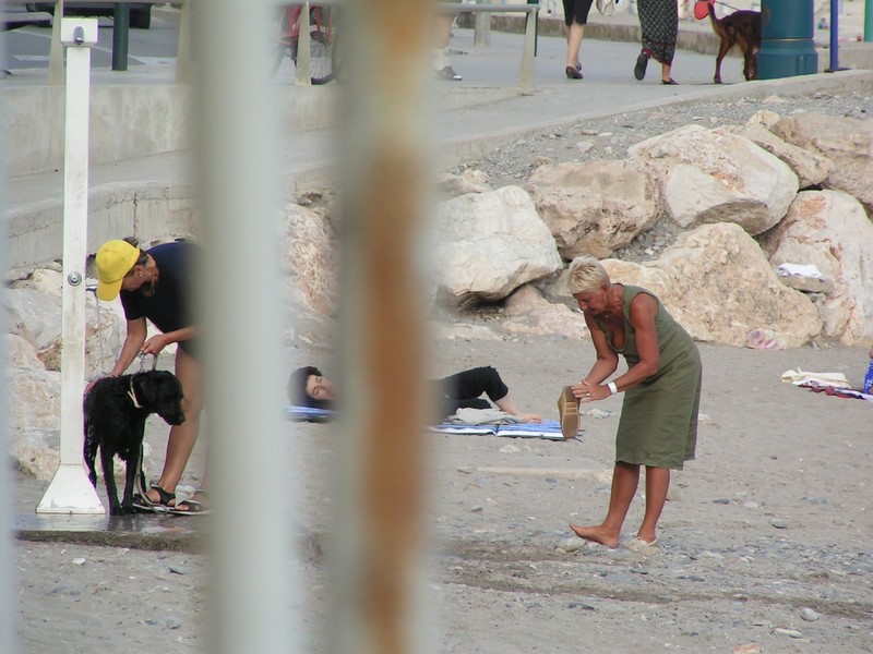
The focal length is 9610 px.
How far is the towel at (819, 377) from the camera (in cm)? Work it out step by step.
Endpoints: (780, 376), (847, 379)
True size: about 35.8 cm
Apparent size = sqrt((847 - 780)^2 + (379 - 376)^2) = 67 px
Depth = focal length * true size / apparent size = 9610 * 35.8 / 67 = 5134.9 cm
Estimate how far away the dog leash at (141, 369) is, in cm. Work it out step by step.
Endpoints: (151, 354), (134, 406)
True size: about 24.8 cm
Apparent size = sqrt((151 - 134)^2 + (406 - 354)^2) = 55 px
Depth = focal length * true size / apparent size = 9610 * 24.8 / 55 = 4333.2 cm
